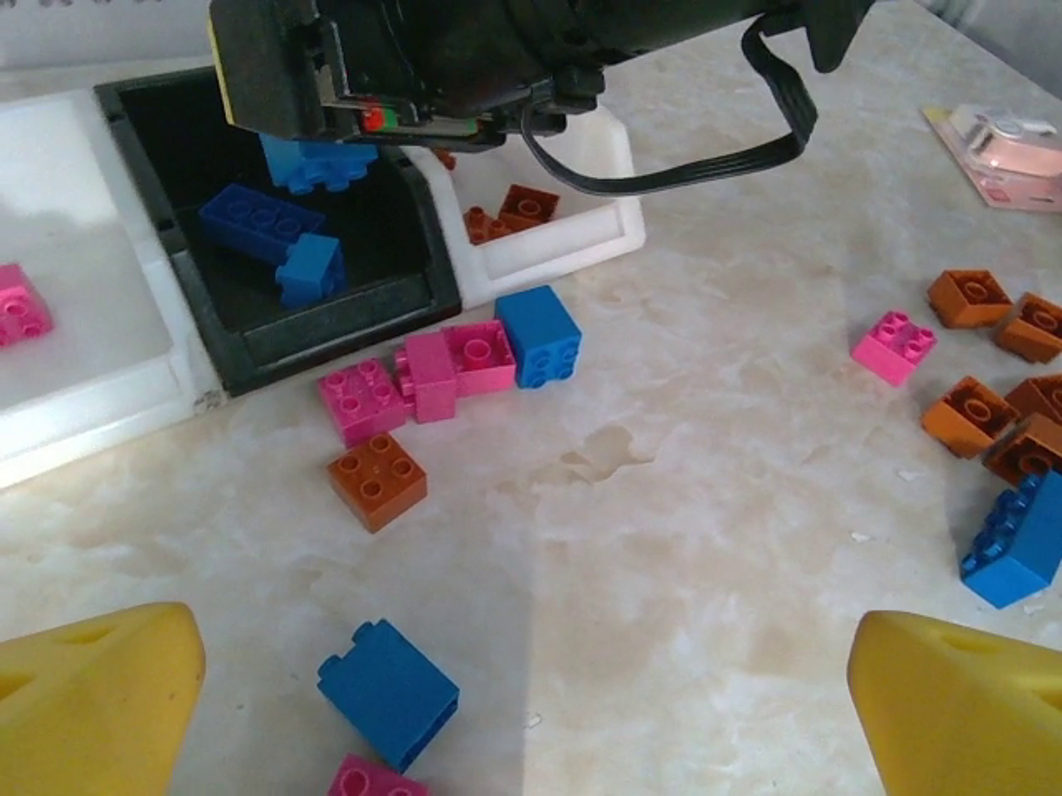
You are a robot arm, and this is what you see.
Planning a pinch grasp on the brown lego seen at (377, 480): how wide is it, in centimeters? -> The brown lego seen at (377, 480) is approximately 3.2 centimeters in width.
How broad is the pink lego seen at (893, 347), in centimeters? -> For the pink lego seen at (893, 347), the width is 3.1 centimeters.
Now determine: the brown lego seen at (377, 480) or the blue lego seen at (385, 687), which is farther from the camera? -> Between the brown lego seen at (377, 480) and the blue lego seen at (385, 687), the greater distance from the camera belongs to the brown lego.
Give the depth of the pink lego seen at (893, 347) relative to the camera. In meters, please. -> The pink lego seen at (893, 347) is at a depth of 0.362 meters.
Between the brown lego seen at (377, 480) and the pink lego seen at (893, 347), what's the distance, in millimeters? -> The Euclidean distance from the brown lego seen at (377, 480) to the pink lego seen at (893, 347) measures 289 millimeters.
